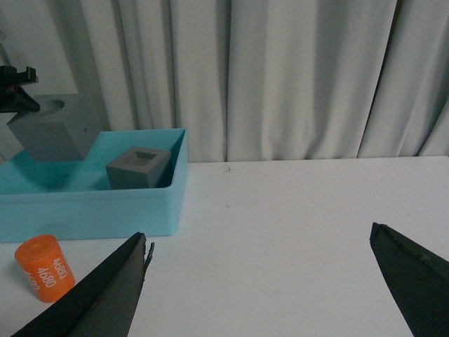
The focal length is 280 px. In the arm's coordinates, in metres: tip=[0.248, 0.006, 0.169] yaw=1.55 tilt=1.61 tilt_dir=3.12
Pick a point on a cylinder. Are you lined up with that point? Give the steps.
Cylinder: pixel (44, 268)
Where the gripper would land if it went straight down: below the image
Gap right in the image ≈ -0.236 m
Gap up in the image ≈ 0.165 m
Image right, in the arm's axes = (cos(yaw), sin(yaw)) = (cos(1.55), sin(1.55)) = (0.021, 1.000)
Image up, in the arm's axes = (-sin(yaw), cos(yaw)) = (-1.000, 0.021)
Move = gap right × image right + gap up × image up = -0.236 × (0.021, 1.000) + 0.165 × (-1.000, 0.021) = (-0.170, -0.233) m
Goal = tip + move = (0.248, 0.006) + (-0.170, -0.233) = (0.078, -0.227) m
Distance to move = √((-0.170)² + (-0.233)²) = 0.288 m
Lined up (within 0.02 m)? 0.288 ≥ 0.02, so no
